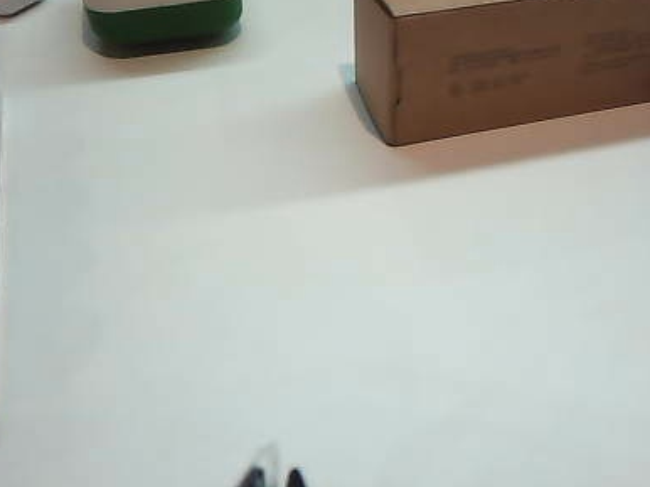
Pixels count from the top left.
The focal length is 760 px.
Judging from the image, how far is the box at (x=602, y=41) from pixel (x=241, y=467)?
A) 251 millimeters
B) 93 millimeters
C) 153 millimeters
A) 251 millimeters
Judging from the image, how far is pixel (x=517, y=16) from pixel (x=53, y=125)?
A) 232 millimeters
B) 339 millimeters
A) 232 millimeters
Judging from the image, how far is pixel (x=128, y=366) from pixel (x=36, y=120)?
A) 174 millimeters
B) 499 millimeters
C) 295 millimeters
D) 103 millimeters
A) 174 millimeters
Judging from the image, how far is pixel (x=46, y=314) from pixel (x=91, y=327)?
20 millimeters
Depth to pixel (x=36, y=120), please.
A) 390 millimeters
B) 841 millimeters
A) 390 millimeters
